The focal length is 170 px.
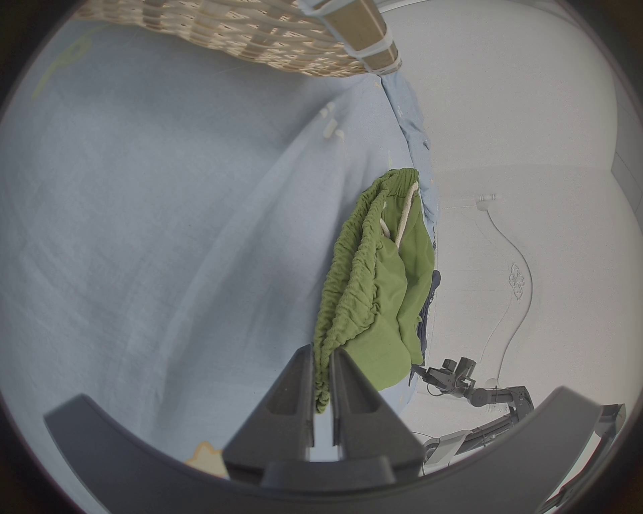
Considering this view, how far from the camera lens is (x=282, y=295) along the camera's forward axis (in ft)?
0.316

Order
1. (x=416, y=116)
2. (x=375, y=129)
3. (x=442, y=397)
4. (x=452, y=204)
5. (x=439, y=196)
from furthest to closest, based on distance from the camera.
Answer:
1. (x=439, y=196)
2. (x=452, y=204)
3. (x=442, y=397)
4. (x=416, y=116)
5. (x=375, y=129)

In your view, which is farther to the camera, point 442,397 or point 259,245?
point 442,397

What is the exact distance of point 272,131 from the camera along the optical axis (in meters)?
0.085

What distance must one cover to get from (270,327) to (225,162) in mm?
86

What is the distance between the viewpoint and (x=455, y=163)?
1.317m

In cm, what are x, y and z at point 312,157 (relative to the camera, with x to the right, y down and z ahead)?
(-0.6, -7.1, 11.3)

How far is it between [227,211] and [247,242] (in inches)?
0.68

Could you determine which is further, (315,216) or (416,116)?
(416,116)

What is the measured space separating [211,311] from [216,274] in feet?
0.053

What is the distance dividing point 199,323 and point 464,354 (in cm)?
112.1

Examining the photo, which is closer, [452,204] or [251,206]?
[251,206]

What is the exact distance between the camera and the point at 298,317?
106 millimetres

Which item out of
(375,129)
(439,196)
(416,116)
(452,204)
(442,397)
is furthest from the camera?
(439,196)

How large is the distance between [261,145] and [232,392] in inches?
5.10

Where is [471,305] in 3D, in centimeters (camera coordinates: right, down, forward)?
(84.7, 26.9, 76.8)

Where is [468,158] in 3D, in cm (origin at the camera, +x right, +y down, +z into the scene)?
(141.1, -95.2, 120.6)

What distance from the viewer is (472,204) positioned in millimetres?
1035

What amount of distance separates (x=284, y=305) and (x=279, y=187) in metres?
0.067

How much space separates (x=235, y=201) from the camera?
0.073 m

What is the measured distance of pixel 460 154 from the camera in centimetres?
121.6

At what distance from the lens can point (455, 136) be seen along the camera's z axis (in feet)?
3.603

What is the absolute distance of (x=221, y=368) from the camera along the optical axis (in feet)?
0.214
